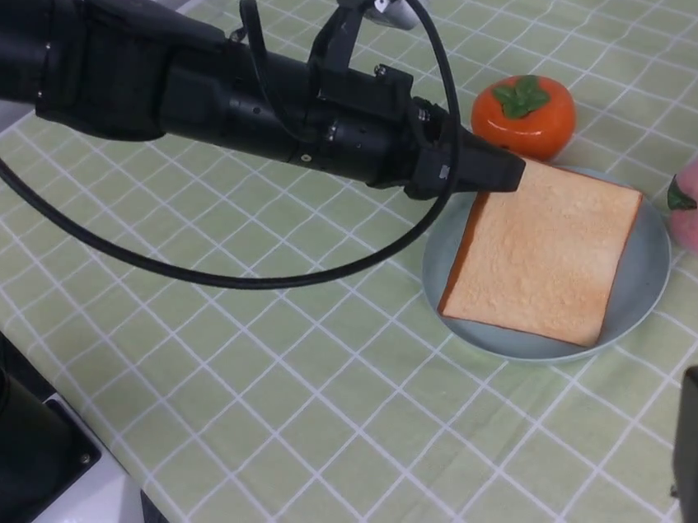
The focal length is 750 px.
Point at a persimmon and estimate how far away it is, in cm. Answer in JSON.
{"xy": [524, 114], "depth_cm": 61.8}
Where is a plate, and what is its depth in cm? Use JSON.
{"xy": [641, 277], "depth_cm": 54.7}
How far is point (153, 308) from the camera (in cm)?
64.9
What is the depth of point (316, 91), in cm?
40.8
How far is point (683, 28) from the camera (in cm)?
74.0
